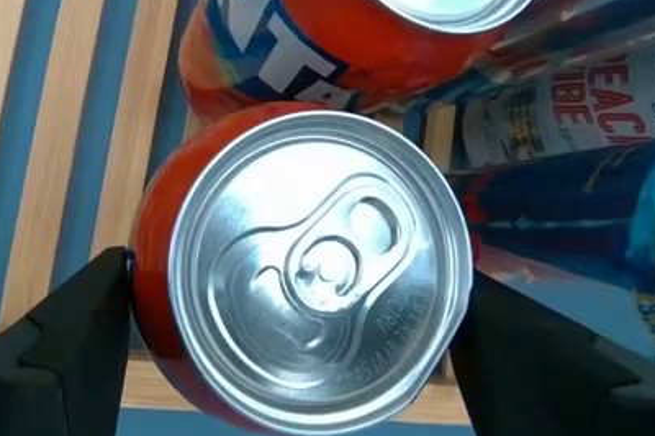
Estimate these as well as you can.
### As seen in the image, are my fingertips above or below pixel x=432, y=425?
above

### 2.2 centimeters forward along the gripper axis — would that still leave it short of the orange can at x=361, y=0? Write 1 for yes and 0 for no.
0

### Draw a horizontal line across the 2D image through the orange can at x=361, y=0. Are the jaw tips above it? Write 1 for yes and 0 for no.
0

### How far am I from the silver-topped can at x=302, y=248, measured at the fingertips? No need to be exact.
0.03 meters

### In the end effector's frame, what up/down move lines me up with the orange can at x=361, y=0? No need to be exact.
up by 0.06 meters

